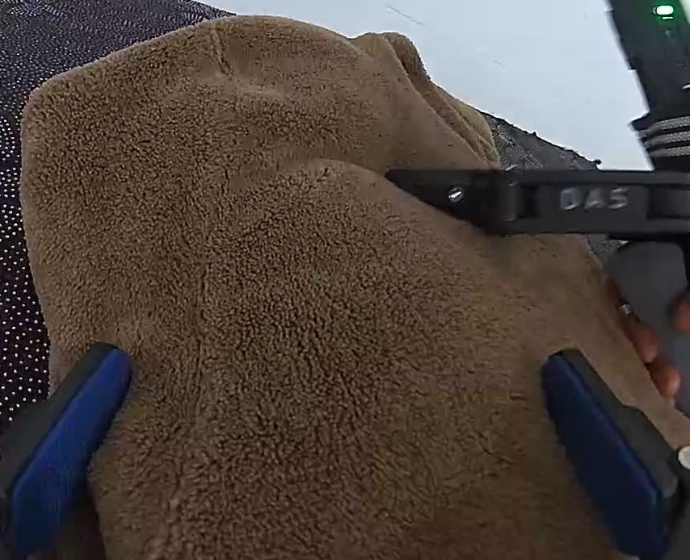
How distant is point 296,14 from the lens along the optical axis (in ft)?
1.24

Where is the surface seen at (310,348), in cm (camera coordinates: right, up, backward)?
(-0.7, -1.4, -10.1)

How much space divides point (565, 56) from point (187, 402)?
0.56 m

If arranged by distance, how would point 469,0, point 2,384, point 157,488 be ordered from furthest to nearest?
1. point 469,0
2. point 2,384
3. point 157,488

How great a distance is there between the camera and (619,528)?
73mm

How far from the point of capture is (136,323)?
0.351 ft

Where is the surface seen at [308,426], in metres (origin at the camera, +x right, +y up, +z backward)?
(-0.007, -0.029, -0.094)

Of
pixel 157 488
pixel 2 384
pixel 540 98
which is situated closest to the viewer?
pixel 157 488

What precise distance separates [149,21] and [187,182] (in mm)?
245

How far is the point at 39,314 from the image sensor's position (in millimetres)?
138

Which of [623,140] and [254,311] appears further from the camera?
[623,140]

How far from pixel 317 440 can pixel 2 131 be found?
0.601 feet

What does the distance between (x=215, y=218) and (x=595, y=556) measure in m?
0.11

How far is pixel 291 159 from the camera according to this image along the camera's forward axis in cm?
12.9

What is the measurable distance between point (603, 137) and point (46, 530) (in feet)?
2.39

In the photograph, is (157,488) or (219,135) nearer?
(157,488)

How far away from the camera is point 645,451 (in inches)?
2.88

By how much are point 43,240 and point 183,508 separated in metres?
0.08

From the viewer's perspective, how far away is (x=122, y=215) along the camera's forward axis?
0.12 m

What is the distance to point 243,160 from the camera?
125 millimetres

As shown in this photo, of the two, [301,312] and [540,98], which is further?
[540,98]

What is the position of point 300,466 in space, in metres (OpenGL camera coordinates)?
(-0.008, -0.036, -0.091)

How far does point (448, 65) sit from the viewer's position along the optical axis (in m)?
0.46
